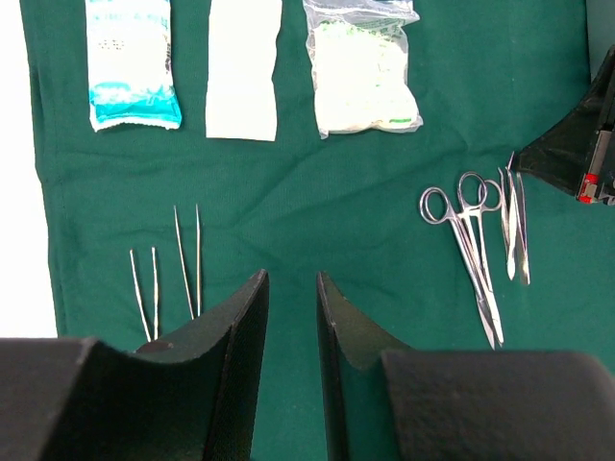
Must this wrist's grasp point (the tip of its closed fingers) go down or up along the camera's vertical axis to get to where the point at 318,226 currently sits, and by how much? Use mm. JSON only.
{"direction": "up", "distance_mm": 23}

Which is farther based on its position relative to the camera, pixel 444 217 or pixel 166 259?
pixel 444 217

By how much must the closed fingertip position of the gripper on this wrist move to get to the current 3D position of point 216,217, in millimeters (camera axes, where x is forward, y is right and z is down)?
(140, -63, -30)

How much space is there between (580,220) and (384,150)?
0.206 metres

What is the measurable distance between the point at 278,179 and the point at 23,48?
0.203 metres

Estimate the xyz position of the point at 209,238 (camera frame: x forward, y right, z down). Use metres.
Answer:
(0.289, -0.074, 0.004)

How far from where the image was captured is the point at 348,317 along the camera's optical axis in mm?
96

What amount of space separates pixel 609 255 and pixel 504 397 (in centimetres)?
42.8

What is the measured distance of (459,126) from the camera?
1.075ft

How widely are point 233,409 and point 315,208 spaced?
9.01 inches

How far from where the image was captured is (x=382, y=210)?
315 millimetres

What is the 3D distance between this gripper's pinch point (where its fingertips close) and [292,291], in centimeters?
15.5

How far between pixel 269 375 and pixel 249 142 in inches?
7.26

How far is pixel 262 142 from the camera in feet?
0.971

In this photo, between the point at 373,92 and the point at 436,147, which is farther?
the point at 436,147

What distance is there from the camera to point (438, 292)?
0.325 m

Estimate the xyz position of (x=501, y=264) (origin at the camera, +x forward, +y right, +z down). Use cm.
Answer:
(33.6, 17.5, 2.8)

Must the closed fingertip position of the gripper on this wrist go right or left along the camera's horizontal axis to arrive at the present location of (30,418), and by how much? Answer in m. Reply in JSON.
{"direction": "left", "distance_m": 0.016}

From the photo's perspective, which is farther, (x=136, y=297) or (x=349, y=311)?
(x=136, y=297)

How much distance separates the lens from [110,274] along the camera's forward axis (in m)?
0.275

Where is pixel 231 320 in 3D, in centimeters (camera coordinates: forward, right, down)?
(9.2, -1.8, 2.1)

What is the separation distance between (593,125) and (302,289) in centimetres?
24.3

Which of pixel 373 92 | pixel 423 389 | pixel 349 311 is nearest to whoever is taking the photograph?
pixel 423 389

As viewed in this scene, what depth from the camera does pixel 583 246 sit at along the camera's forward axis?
1.156ft

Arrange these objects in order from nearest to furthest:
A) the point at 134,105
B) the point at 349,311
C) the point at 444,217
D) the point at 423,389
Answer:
the point at 423,389, the point at 349,311, the point at 134,105, the point at 444,217

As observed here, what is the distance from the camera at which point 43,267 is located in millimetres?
268

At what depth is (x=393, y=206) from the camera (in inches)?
12.46
